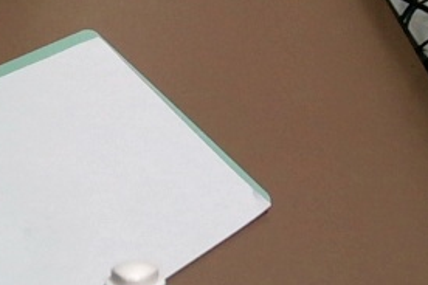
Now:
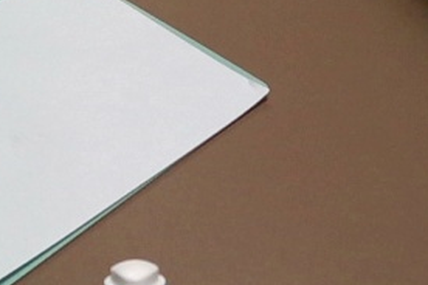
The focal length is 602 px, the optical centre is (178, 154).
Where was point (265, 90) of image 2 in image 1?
[267, 203]
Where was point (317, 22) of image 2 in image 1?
[327, 127]
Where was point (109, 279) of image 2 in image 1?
moved
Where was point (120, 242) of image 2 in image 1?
out of view
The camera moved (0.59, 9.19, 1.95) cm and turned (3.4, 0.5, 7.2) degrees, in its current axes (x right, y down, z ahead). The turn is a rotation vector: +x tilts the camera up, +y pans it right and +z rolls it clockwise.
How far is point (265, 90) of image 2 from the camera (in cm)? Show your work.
Match in image 1: (267, 203)
Lens distortion: small
With the camera's turn undone = (267, 203) rotated by (-3.4, -0.5, -7.2) degrees = (270, 228)
Disparity in y = 228 − 90 = 138 px
Pixels from centre = 228 − 154 = 74 px
Depth = (focal length × move down − pixels from centre × move ahead) ÷ disparity = (602 × 9.19 − 74 × 1.95) ÷ 138 = (5532.38 − 144.3) ÷ 138 = 5388.08 ÷ 138 = 39.0 cm
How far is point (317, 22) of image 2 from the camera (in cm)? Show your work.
Match in image 1: (327, 127)
Lens distortion: small
With the camera's turn undone = (327, 127) rotated by (-3.4, -0.5, -7.2) degrees = (319, 145)
Disparity in y = 145 − 22 = 123 px
Pixels from centre = 145 − 154 = -9 px
Depth = (focal length × move down − pixels from centre × move ahead) ÷ disparity = (602 × 9.19 − (-9) × 1.95) ÷ 123 = (5532.38 − (-17.55)) ÷ 123 = 5549.93 ÷ 123 = 45.1 cm
